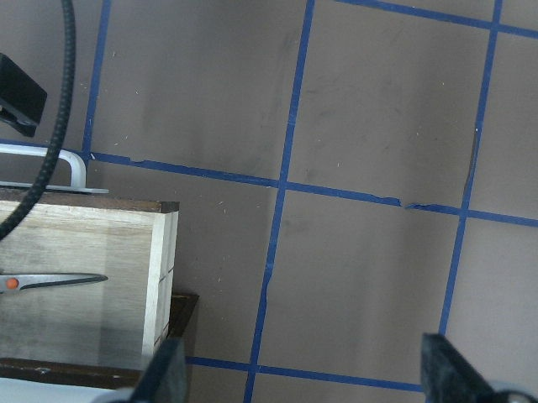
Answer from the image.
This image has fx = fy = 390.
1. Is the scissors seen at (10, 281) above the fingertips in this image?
yes
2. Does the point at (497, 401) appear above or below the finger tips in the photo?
below
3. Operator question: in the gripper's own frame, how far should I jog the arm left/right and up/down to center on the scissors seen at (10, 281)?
left: 25.5 centimetres, down: 3.6 centimetres
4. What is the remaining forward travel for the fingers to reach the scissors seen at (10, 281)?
19.4 centimetres
